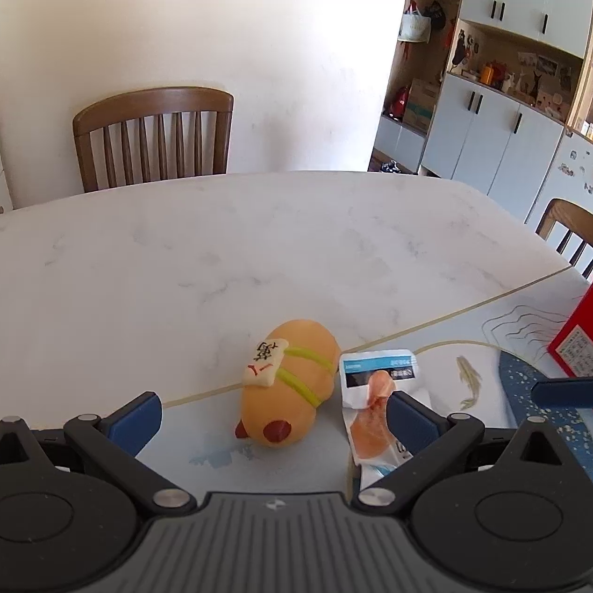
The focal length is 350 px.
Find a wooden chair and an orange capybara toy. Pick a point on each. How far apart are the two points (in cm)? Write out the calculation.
Wooden chair: at (161, 102), depth: about 78.1 cm
Orange capybara toy: at (288, 382), depth: about 17.2 cm
Gap across the image: about 66.9 cm
Depth gap = 78.1 - 17.2 = 60.9 cm
Distance = sqrt(gap across the image^2 + depth gap^2) = sqrt(66.9^2 + 60.9^2) = 90.5 cm
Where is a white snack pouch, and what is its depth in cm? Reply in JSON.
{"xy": [375, 403], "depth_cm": 20.3}
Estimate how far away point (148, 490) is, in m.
0.062
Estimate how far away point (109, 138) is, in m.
0.772
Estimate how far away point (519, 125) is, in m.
1.510
